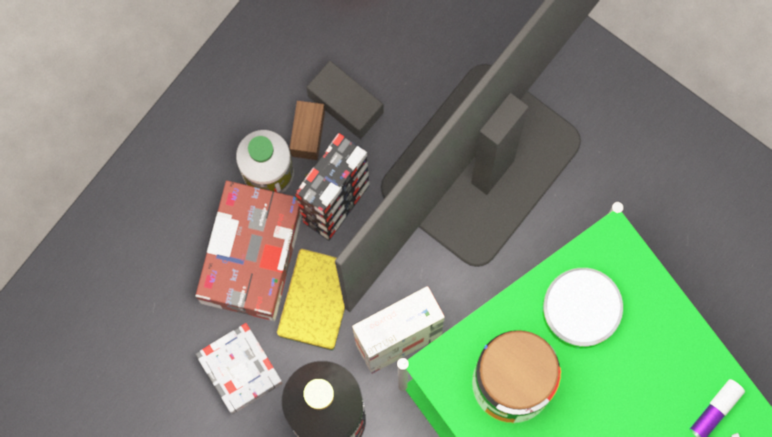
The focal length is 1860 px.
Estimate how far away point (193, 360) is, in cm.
227.7
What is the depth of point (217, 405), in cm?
226.6
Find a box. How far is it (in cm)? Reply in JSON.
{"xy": [238, 369], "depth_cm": 224.5}
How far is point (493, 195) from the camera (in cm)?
230.4
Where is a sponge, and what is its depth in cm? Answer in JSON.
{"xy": [313, 302], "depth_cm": 226.4}
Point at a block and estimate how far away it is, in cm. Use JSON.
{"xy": [345, 99], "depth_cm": 229.1}
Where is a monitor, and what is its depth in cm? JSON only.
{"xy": [496, 169], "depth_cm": 220.0}
